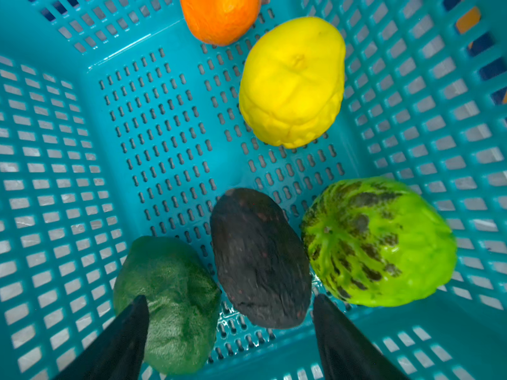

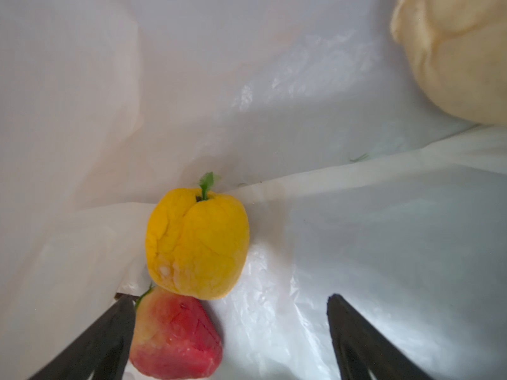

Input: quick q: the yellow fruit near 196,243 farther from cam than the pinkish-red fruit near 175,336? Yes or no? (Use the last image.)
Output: no
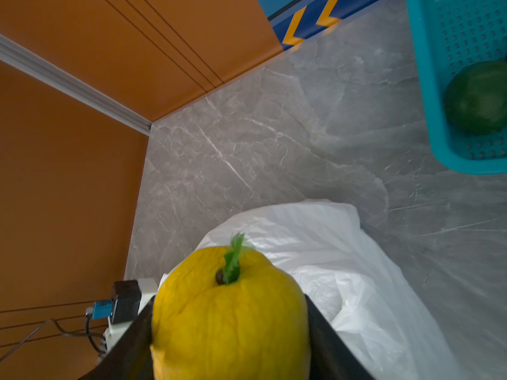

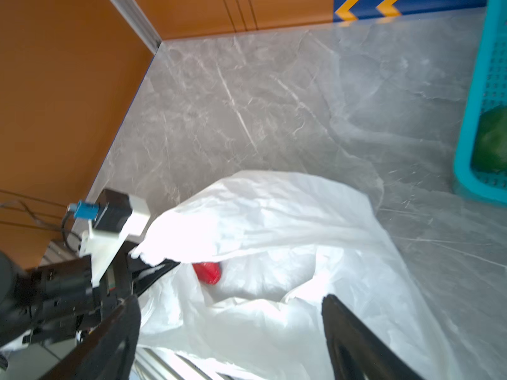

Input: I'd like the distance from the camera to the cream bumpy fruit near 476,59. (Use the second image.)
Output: The depth of the cream bumpy fruit near 476,59 is 7 cm.
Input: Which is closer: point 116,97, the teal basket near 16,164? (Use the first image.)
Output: Of point 116,97 and the teal basket near 16,164, the camera is closer to the teal basket near 16,164.
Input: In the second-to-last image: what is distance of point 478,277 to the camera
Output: The range from the camera to point 478,277 is 29 cm.
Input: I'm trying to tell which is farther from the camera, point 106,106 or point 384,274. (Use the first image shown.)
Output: Measured from the camera, the farther of point 106,106 and point 384,274 is point 106,106.
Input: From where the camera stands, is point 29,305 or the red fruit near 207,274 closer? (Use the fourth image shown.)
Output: Comparing point 29,305 and the red fruit near 207,274, the smaller distance from the camera belongs to point 29,305.
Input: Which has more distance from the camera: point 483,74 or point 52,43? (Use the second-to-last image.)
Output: Of the pair point 52,43 and point 483,74, the one farther out is point 52,43.
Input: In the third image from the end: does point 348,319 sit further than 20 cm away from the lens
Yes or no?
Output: no
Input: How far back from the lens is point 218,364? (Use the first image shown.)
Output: The depth of point 218,364 is 18 cm.
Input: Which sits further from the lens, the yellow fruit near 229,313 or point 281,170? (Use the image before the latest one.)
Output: From the camera's viewpoint, the farther of point 281,170 and the yellow fruit near 229,313 is point 281,170.
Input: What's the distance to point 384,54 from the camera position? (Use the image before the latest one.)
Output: Point 384,54 appears at a camera distance of 41 cm.
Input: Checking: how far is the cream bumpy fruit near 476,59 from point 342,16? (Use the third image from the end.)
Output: Taking depth into account, the cream bumpy fruit near 476,59 and point 342,16 are 8 cm apart.
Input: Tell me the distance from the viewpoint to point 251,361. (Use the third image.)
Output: The range from the camera to point 251,361 is 6 cm.
